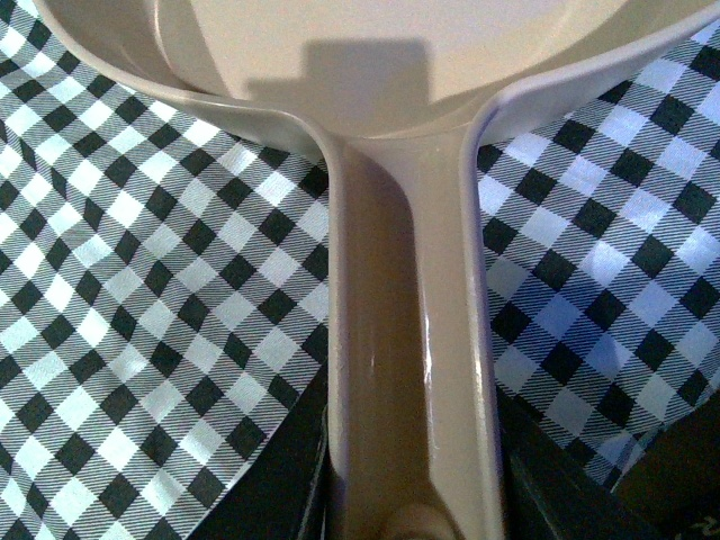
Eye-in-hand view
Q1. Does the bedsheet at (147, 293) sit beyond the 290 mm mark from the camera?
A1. No

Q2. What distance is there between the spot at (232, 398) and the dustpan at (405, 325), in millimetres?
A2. 84 mm

